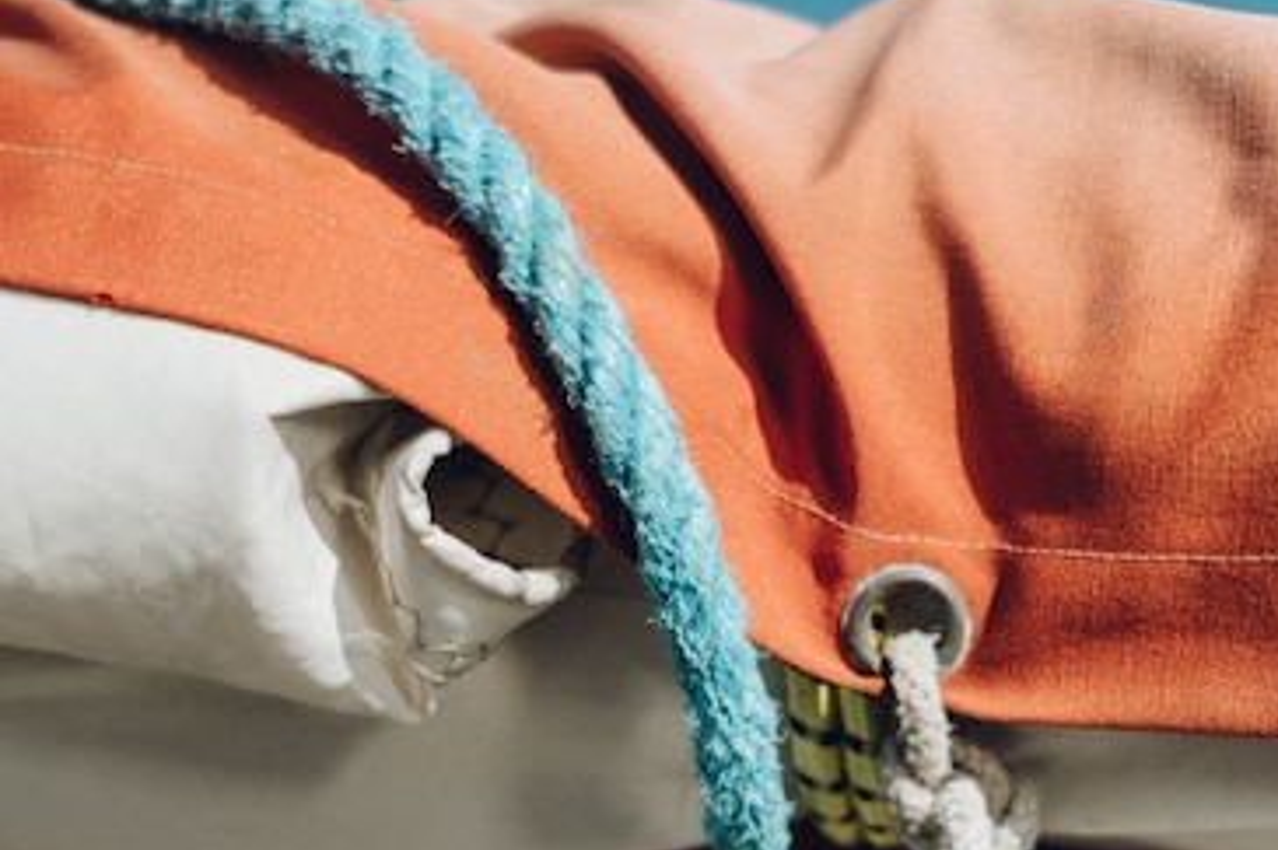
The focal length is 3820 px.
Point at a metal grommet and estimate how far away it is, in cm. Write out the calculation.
Position in the image: (905, 613)
Edges: (842, 620), (968, 610)
Span in pixels = sqrt((968 - 842)^2 + (620 - 610)^2) = 126 px
True span: about 2.4 cm
Depth = focal length * true span / span in pixels = 3820 * 2.4 / 126 = 72.8 cm
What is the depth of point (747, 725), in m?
0.725
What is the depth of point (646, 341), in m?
0.733
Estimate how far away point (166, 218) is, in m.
0.722
